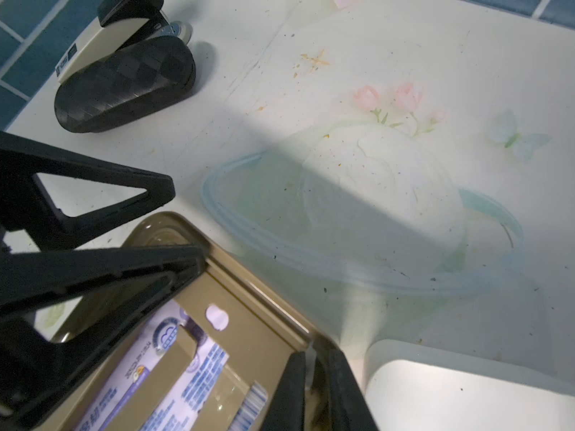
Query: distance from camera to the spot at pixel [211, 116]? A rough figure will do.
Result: Roughly 27 cm from the viewpoint.
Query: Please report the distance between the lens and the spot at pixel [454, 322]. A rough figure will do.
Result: About 16 cm.
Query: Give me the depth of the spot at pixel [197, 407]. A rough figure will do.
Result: Its depth is about 12 cm.
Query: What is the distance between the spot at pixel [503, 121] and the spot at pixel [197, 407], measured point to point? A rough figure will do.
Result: Roughly 29 cm in a straight line.
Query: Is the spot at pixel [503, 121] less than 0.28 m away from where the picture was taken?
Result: Yes.
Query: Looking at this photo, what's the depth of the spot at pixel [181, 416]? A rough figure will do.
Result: Maybe 12 cm.
